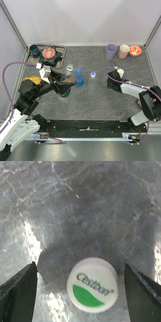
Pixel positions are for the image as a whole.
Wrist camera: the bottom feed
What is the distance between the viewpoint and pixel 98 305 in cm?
14.8

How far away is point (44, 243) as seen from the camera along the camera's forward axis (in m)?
0.156

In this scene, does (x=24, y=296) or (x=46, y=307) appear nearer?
(x=24, y=296)

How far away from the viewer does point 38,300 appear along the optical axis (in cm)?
16.5

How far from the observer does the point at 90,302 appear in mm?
147

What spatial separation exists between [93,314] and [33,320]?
0.139ft

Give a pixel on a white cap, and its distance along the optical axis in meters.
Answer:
(91, 285), 0.146 meters

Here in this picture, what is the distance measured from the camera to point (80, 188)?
0.145 meters

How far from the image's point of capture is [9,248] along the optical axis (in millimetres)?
159

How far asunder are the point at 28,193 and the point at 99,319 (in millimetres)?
94

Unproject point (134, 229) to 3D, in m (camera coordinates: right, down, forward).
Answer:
(0.033, -0.007, 0.147)

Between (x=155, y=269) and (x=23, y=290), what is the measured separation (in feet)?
0.268

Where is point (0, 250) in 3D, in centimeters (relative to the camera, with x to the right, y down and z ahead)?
(-5.3, 0.6, 16.1)

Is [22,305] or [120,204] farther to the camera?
[120,204]

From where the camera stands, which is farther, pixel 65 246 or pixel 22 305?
pixel 65 246

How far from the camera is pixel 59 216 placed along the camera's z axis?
0.495ft

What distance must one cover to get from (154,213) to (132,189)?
0.019 metres

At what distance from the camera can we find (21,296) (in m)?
0.110
